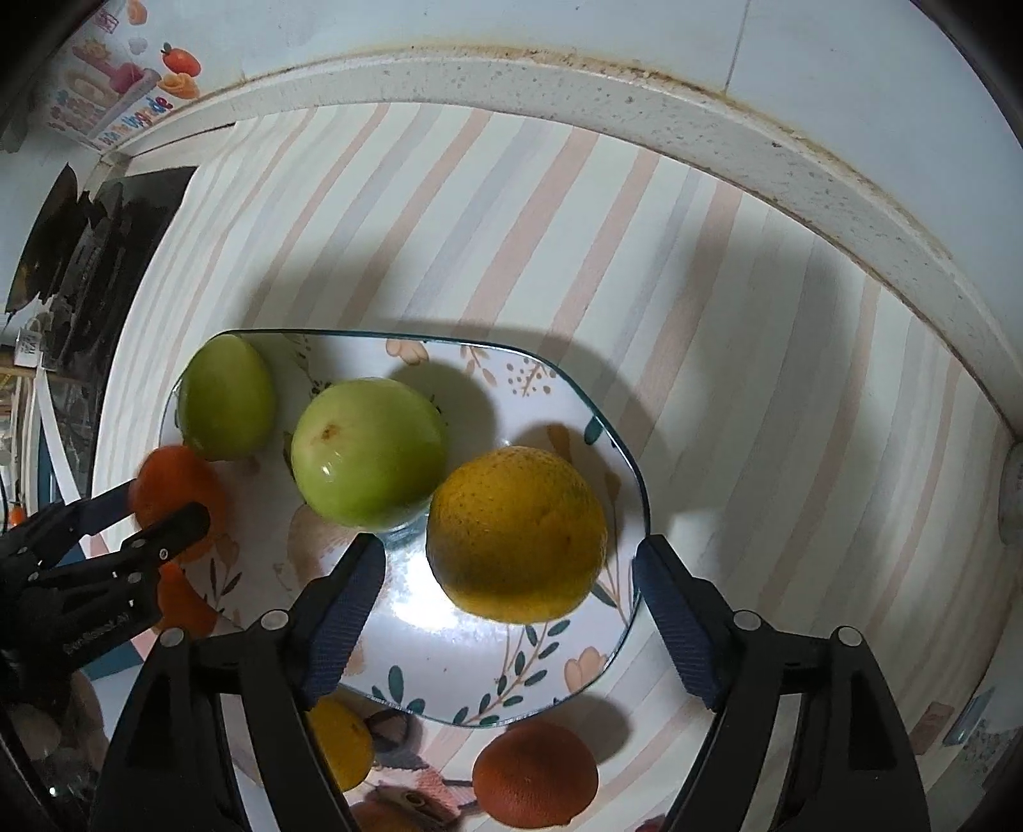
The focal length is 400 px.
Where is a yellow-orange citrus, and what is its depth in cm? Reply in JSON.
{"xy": [515, 532], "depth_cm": 10.1}
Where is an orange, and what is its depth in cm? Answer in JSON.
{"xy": [173, 480], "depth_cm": 14.1}
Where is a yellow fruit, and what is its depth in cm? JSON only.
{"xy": [343, 743], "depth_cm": 13.4}
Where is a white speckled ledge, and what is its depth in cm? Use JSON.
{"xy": [704, 122], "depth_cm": 11.9}
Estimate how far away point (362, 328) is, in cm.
17.8
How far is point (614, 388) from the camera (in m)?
0.155
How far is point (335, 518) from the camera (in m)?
0.118
